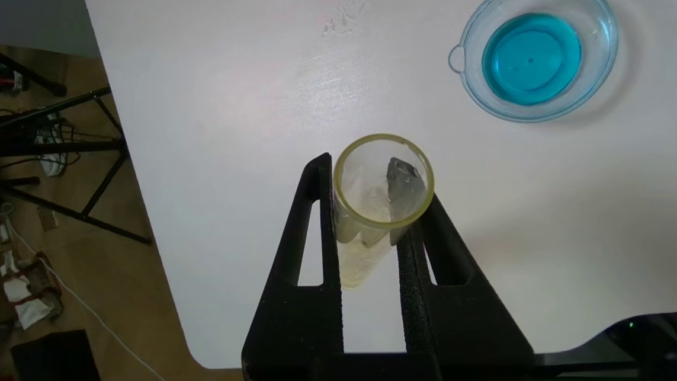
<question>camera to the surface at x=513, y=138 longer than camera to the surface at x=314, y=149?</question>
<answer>no</answer>
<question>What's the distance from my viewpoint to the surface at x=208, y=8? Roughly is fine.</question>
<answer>15 inches</answer>
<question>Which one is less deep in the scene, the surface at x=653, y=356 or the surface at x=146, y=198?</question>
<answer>the surface at x=653, y=356</answer>
